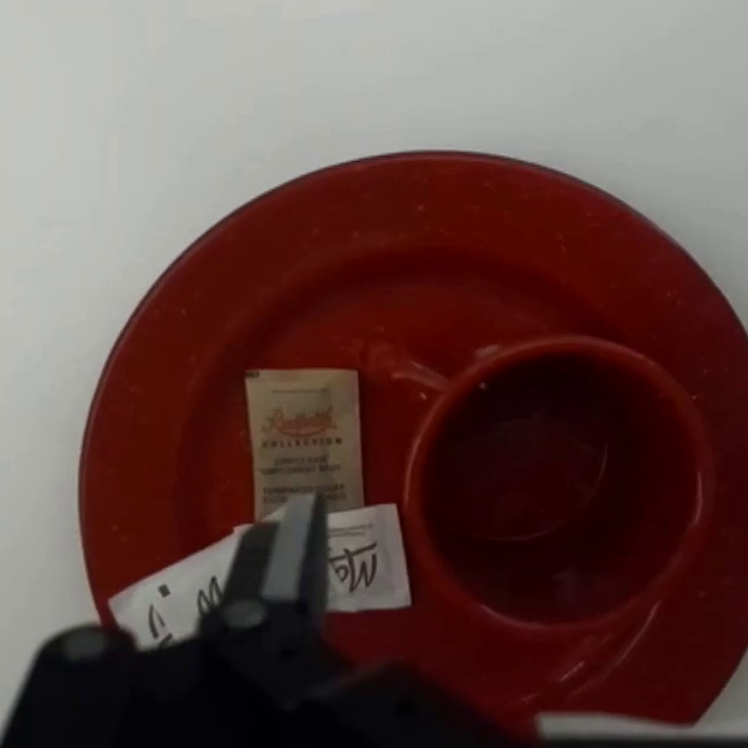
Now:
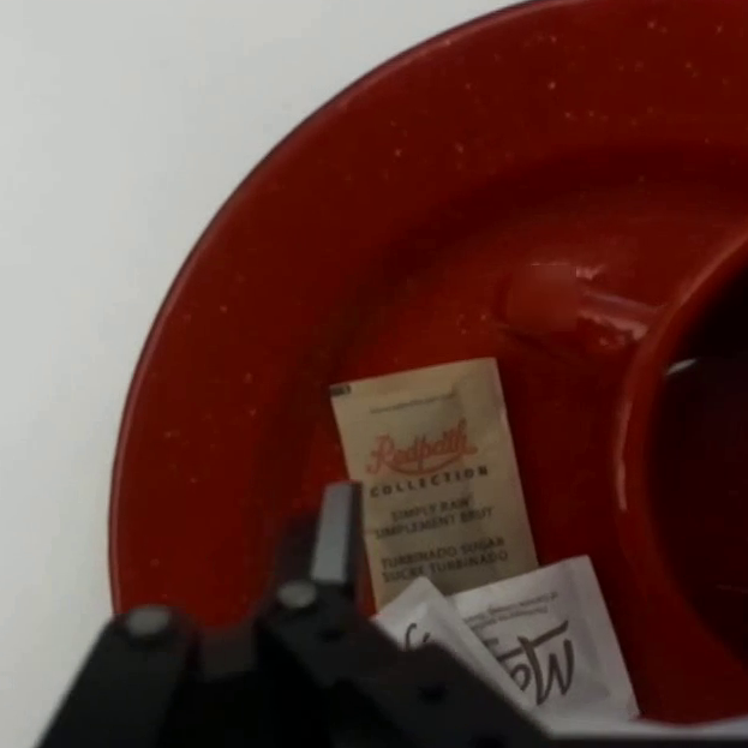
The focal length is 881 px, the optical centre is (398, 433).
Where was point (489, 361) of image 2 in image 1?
[353, 373]
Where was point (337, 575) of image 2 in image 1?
on the gripper
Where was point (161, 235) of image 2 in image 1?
[138, 243]
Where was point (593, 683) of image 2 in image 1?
[386, 582]
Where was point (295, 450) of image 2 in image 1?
[216, 409]
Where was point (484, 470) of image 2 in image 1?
[339, 440]
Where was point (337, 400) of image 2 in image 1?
[249, 380]
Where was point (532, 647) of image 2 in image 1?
[352, 556]
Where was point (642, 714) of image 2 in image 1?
[416, 605]
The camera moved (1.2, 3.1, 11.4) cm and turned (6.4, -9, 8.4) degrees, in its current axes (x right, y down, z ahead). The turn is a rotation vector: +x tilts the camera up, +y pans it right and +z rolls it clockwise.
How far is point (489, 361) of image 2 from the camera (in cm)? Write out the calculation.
Match in image 1: (353, 373)
Lens distortion: small
With the camera's turn undone = (353, 373) rotated by (-6.4, 9, -8.4) degrees = (490, 468)
Parallax in y = 468 - 361 = 107 px
Pixels from centre = 468 - 433 = 35 px
Depth = (focal length * move down - pixels from centre * move ahead) / parallax = (881 * 3.1 - 35 * 11.4) / 107 = (2731.1 - 399) / 107 = 2332.1 / 107 = 21.8 cm
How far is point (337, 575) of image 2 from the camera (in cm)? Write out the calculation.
Match in image 1: it moves with the camera, so can't triangulate
Depth: about 13.2 cm
